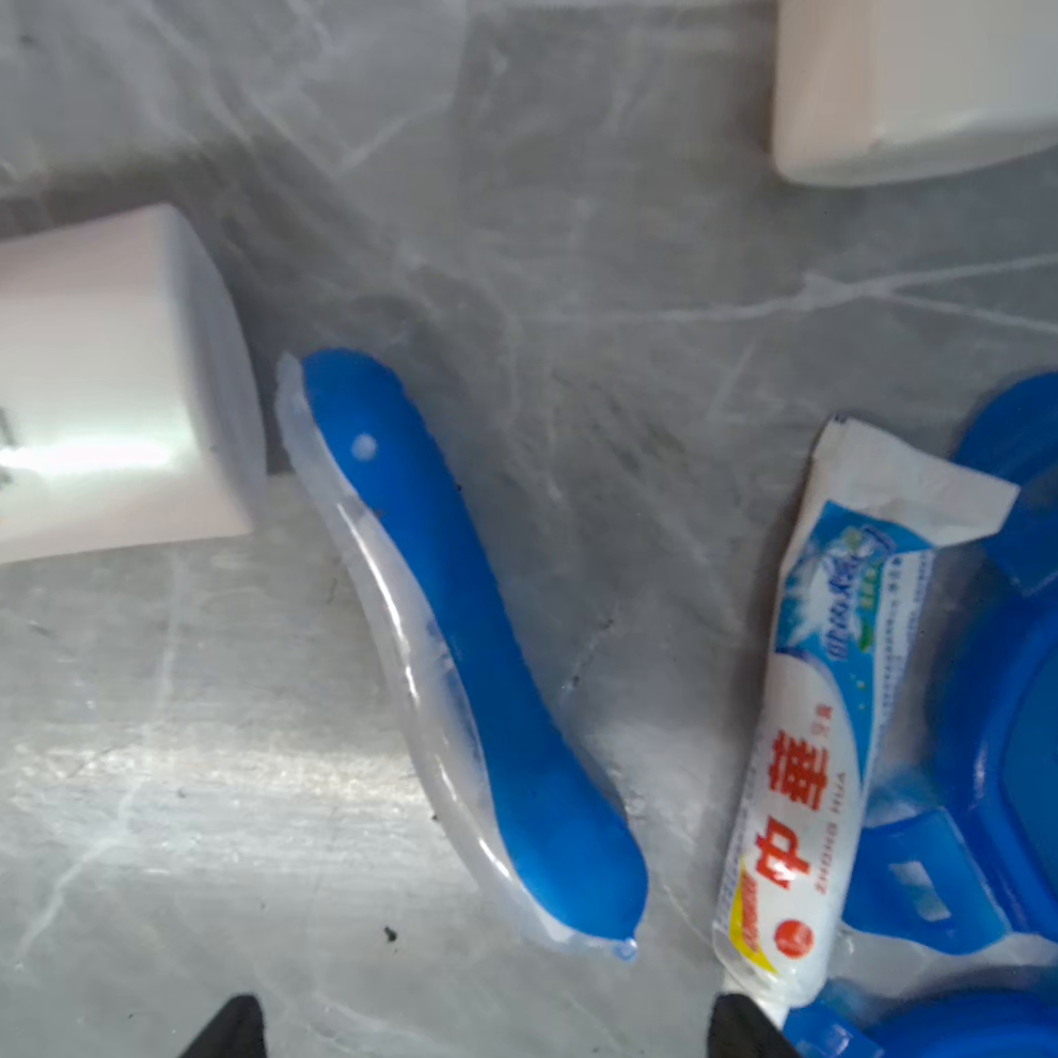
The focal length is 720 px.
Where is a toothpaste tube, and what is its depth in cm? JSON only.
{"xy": [890, 504], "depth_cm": 11.4}
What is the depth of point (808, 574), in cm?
11.5
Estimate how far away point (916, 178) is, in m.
0.11
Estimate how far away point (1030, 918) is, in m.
0.13
